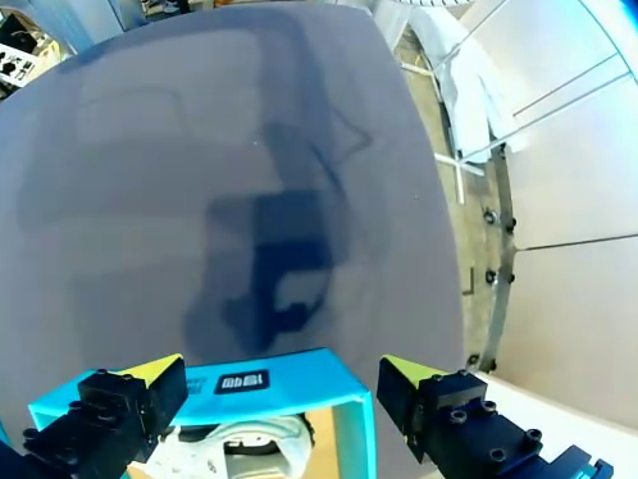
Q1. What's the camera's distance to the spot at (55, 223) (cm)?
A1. 26.9 cm.

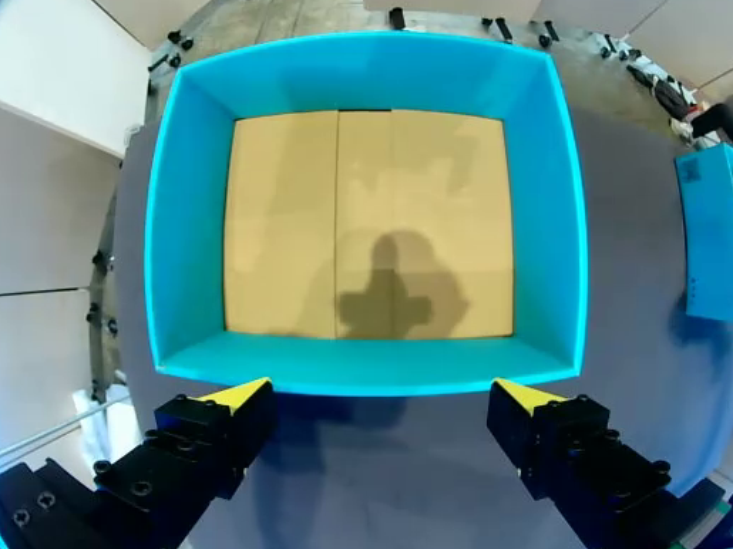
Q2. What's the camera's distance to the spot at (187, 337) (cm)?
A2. 26.4 cm.

